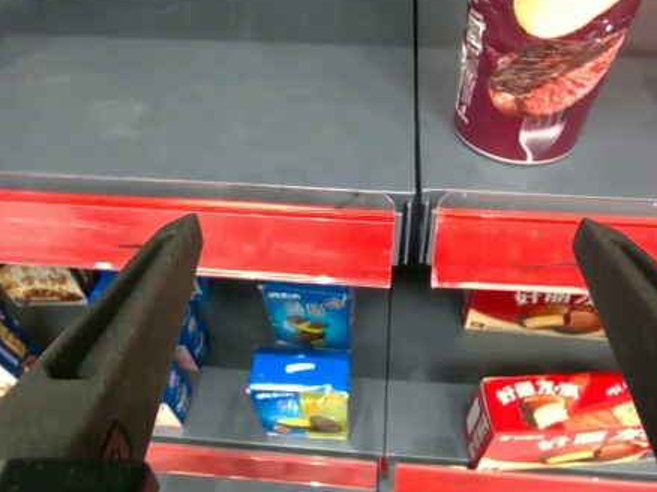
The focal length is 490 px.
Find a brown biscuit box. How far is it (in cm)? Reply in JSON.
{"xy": [554, 314], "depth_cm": 60.7}
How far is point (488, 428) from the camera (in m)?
0.480
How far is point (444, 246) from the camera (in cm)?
23.1
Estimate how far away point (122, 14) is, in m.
0.361
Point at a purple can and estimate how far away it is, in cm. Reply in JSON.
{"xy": [549, 23], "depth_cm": 18.9}
